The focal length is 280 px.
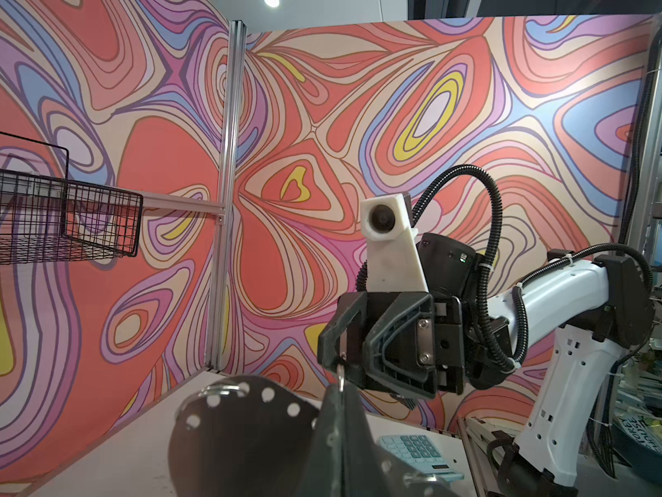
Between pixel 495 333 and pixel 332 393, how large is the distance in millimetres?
270

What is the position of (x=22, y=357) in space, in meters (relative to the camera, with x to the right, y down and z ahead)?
(-0.494, 0.164, 0.466)

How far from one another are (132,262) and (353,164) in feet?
1.875

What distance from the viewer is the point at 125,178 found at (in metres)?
0.592

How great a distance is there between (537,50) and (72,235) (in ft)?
3.370

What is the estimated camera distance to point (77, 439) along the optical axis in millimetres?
553

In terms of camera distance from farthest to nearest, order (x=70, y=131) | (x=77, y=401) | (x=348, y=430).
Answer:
(x=77, y=401) > (x=70, y=131) > (x=348, y=430)

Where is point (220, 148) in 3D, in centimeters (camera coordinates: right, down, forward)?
(-33.1, -28.0, 84.3)

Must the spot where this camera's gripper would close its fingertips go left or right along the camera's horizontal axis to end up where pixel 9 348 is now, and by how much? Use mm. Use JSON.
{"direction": "left", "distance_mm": 500}

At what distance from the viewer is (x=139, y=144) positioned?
24.10 inches

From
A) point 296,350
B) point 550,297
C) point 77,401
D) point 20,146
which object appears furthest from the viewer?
point 296,350

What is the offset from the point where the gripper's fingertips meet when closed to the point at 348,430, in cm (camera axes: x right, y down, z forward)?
(0.2, -0.5, -2.2)

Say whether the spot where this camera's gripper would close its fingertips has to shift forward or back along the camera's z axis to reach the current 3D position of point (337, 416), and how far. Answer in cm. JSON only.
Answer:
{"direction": "back", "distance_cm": 1.7}

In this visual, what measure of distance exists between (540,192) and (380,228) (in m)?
0.637

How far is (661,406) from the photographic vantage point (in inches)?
32.84

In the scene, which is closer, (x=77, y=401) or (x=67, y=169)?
(x=67, y=169)

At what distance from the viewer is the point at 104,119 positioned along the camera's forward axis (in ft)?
1.780

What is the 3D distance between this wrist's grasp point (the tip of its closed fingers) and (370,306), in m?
0.132

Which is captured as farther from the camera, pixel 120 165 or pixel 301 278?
pixel 301 278

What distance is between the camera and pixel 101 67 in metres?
0.528

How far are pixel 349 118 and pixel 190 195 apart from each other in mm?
472

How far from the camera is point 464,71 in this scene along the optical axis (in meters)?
0.674

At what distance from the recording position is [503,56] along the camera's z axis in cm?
64.9

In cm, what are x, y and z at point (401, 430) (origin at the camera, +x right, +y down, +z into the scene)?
(17.1, 40.6, 66.3)

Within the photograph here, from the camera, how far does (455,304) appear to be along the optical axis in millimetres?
206

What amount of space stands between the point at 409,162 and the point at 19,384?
85.7 cm

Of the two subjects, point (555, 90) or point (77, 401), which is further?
point (555, 90)
